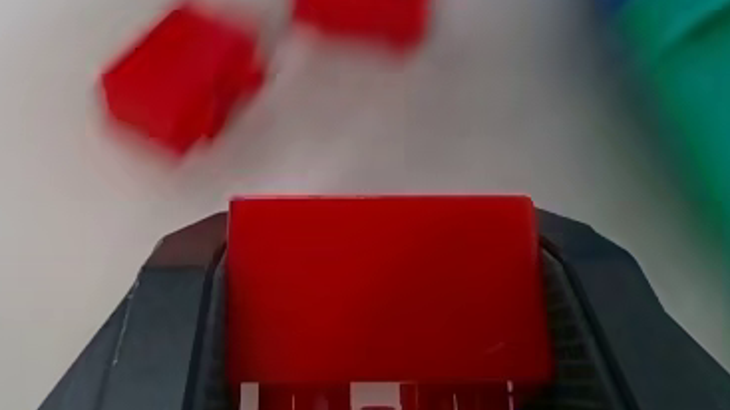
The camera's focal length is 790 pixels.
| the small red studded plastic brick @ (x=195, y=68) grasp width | 0.034 metres |
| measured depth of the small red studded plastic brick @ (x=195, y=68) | 0.167 metres |
